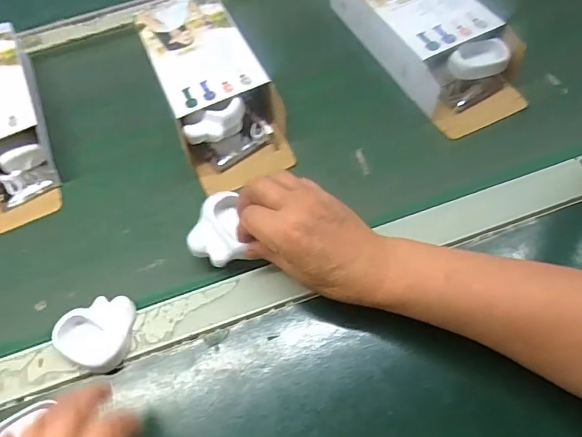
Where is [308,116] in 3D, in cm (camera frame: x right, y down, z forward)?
(1.9, -10.4, 49.4)

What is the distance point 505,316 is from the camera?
308 mm

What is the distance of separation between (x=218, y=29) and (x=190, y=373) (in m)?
0.350

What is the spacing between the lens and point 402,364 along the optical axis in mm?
354

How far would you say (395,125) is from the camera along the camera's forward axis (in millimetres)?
472

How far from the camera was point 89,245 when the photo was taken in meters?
0.445

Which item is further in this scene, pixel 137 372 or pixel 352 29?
pixel 352 29

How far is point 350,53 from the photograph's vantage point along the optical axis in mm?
516

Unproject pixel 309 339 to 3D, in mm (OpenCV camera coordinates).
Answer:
(15, 97, 372)

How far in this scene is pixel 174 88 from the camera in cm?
46.9

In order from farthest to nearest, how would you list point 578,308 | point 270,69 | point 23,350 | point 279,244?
point 270,69, point 23,350, point 279,244, point 578,308

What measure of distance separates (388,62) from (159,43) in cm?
23.8

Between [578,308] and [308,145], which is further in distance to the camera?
[308,145]

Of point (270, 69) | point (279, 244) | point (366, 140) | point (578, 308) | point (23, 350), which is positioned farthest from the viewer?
point (270, 69)

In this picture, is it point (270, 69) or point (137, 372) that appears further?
point (270, 69)

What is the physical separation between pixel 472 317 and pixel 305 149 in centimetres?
23.5

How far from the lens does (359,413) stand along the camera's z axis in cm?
33.9

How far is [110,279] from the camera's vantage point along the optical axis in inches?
16.54

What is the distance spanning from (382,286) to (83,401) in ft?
0.694

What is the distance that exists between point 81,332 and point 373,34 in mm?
398

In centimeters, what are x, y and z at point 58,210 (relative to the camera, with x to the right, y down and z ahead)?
(-23.0, -0.7, 47.5)

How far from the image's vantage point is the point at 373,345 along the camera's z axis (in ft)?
1.195

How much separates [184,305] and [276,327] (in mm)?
82
